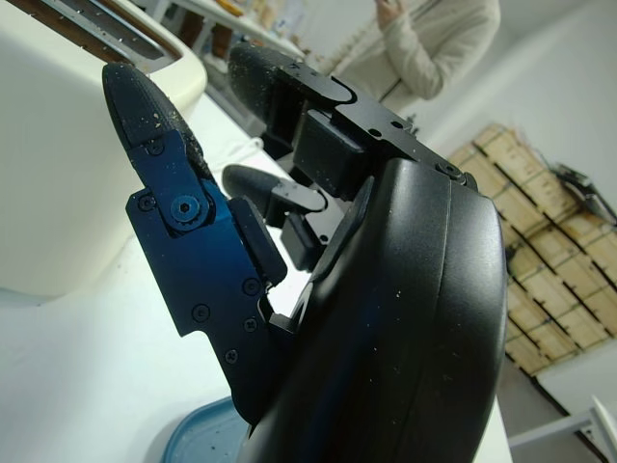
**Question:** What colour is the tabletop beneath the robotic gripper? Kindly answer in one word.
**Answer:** White

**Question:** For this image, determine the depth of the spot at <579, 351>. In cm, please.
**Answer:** 233.5 centimeters

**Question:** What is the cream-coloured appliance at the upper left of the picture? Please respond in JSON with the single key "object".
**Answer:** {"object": "toaster"}

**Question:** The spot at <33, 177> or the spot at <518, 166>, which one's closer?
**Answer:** the spot at <33, 177>

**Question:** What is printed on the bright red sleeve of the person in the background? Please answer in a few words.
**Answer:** The sleeve is cream-coloured, not red.

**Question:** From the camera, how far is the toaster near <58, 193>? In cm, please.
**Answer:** 13.7 centimeters

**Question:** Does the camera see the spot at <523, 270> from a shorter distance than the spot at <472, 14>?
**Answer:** no

